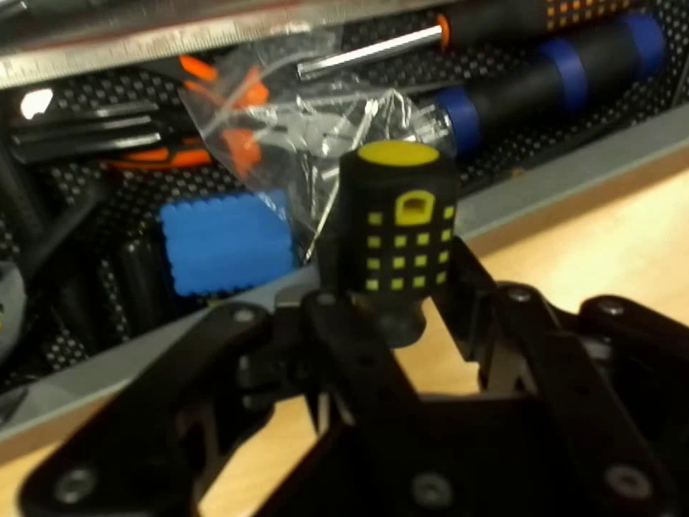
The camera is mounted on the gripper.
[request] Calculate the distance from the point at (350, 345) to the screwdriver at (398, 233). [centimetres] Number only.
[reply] 5.5
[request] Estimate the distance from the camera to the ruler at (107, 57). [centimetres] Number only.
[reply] 21.7
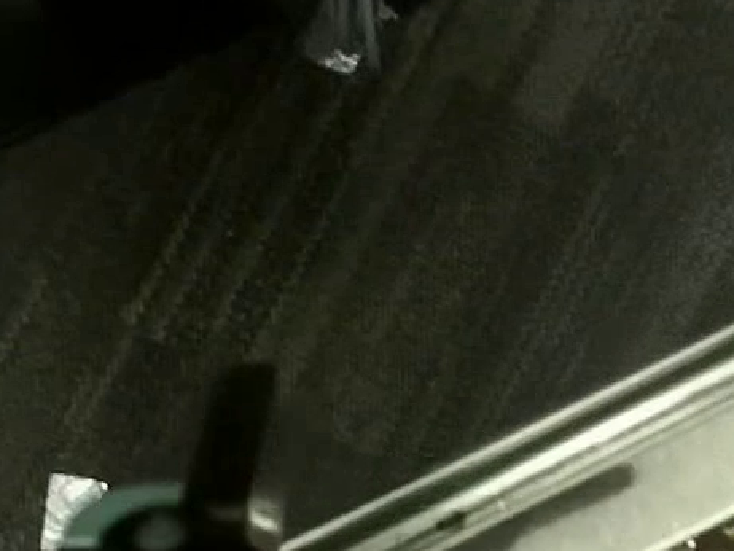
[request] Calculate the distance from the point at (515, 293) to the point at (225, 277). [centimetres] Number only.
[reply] 27.9
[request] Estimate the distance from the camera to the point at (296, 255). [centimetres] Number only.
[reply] 112.9
